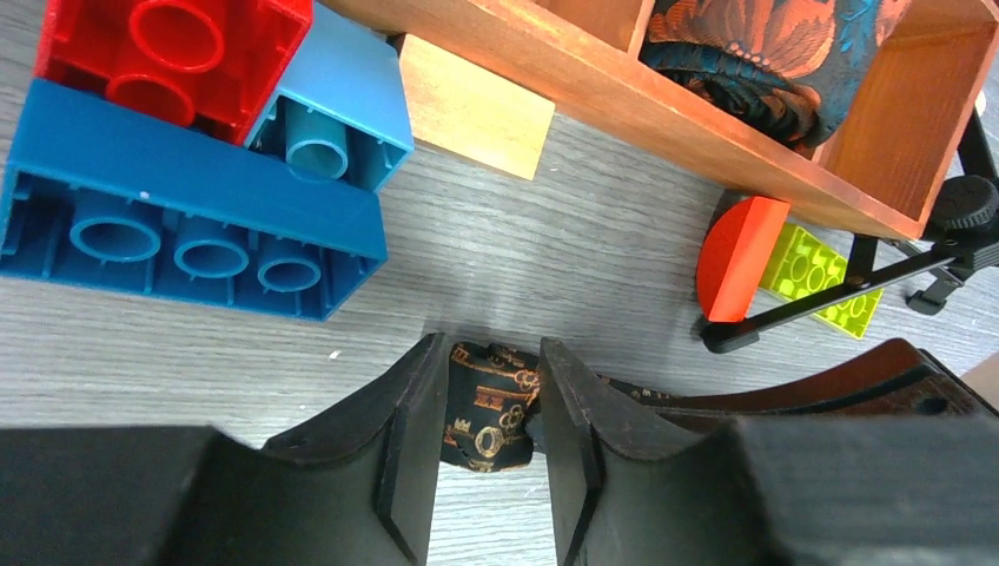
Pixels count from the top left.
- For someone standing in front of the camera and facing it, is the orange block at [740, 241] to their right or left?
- Left
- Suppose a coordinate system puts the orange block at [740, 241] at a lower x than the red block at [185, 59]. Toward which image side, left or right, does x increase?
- Left
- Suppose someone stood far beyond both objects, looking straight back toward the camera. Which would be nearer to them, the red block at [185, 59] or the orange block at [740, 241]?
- The orange block
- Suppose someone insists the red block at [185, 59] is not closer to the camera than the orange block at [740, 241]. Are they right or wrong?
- Wrong
